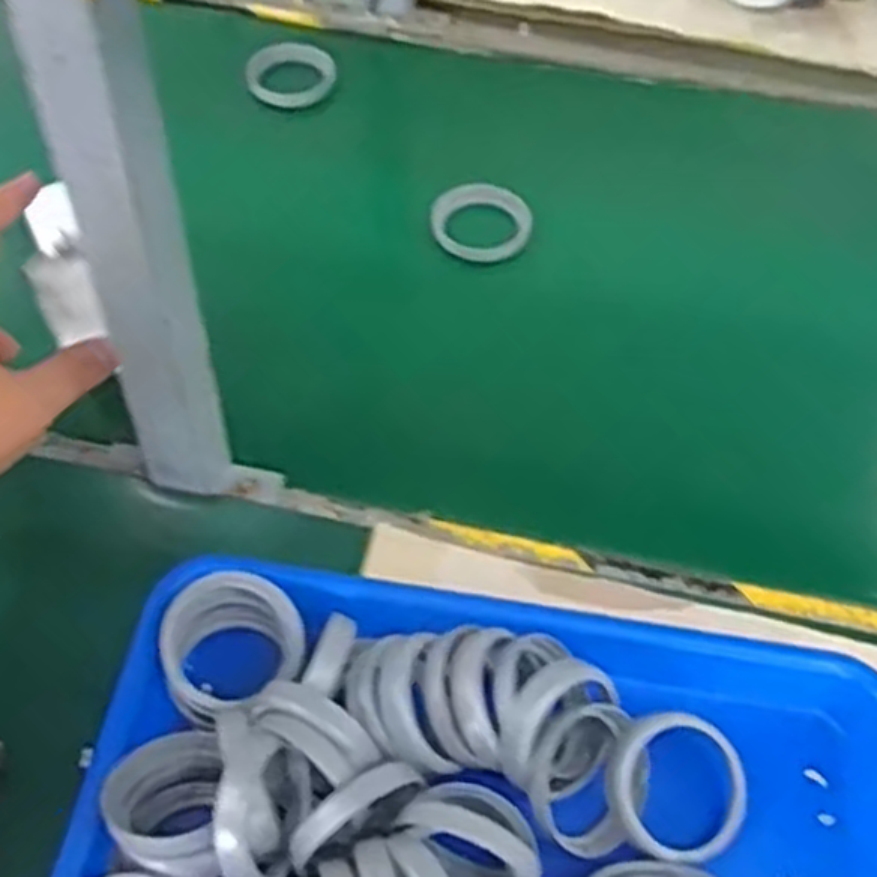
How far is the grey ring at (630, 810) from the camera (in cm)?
43.3
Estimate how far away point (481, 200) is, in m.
0.673
